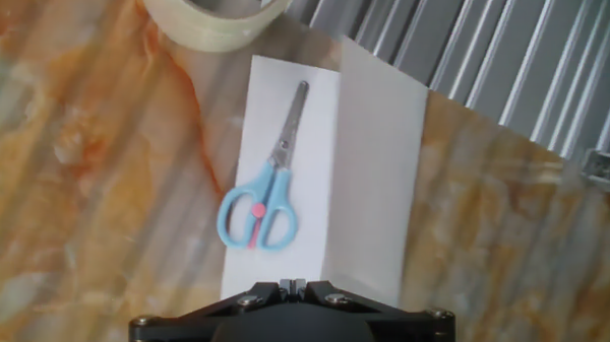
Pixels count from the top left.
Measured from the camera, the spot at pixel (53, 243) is 29.2 cm away.
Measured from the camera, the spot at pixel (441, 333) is 11.7 cm away.
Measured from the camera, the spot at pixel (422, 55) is 37.9 cm away.
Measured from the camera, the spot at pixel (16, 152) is 28.3 cm away.
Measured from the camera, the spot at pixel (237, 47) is 32.1 cm away.
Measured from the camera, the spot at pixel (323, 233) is 35.4 cm away.
